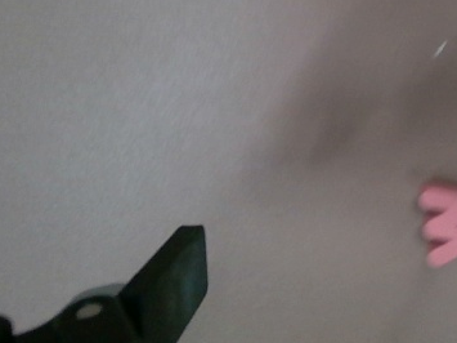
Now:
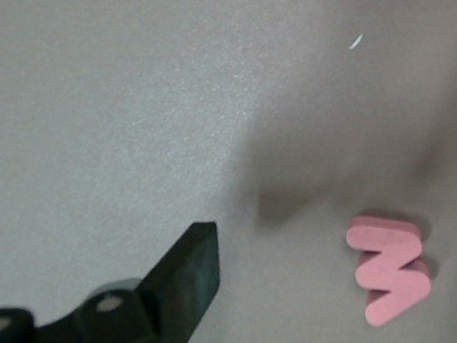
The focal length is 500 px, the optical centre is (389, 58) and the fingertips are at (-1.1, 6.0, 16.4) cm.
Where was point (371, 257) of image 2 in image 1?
[436, 215]
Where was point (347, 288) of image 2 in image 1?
[411, 239]
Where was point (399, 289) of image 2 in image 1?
[456, 240]
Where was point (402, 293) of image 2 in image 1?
out of view
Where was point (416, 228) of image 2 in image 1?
out of view
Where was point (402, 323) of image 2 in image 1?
out of view
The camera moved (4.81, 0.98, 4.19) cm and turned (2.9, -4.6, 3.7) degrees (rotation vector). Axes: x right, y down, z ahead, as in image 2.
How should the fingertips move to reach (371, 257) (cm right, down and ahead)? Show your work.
Match in image 1: (436, 215)
Lens distortion: small
Without the rotation = (436, 215) rotated by (-2.9, 4.6, -3.7) degrees = (489, 241)
Shift in x = 489 - 371 = 118 px
Pixels from centre = 489 - 389 = 100 px
Depth = (focal length * move right - pixels from centre * move ahead) / shift = (500 * 4.81 - 100 * 4.19) / 118 = (2405 - 419) / 118 = 1986 / 118 = 16.8 cm
Right of the camera = (x - centre x) * depth / focal length = (371 - 389) * 16.8 / 500 = -0.6 cm
Down from the camera = (y - centre y) * depth / focal length = (257 - 58) * 16.8 / 500 = 6.7 cm
From the fingertips = (right, down, depth) - fingertips = (-0.6, 6.7, 16.8) - (-1.1, 6.0, 16.4) = (0.5, 0.7, 0.4) cm
Between the fingers? yes
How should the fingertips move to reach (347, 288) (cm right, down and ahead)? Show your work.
Match in image 1: (411, 239)
Lens distortion: small
Without the rotation = (411, 239) rotated by (-2.9, 4.6, -3.7) degrees = (465, 267)
Shift in x = 465 - 347 = 118 px
Pixels from centre = 465 - 389 = 76 px
Depth = (focal length * move right - pixels from centre * move ahead) / shift = (500 * 4.81 - 76 * 4.19) / 118 = (2405 - 318.44) / 118 = 2086.56 / 118 = 17.7 cm
Right of the camera = (x - centre x) * depth / focal length = (347 - 389) * 17.7 / 500 = -1.5 cm
Down from the camera = (y - centre y) * depth / focal length = (288 - 58) * 17.7 / 500 = 8.1 cm
From the fingertips = (right, down, depth) - fingertips = (-1.5, 8.1, 17.7) - (-1.1, 6.0, 16.4) = (-0.4, 2.1, 1.3) cm
Between the fingers? no
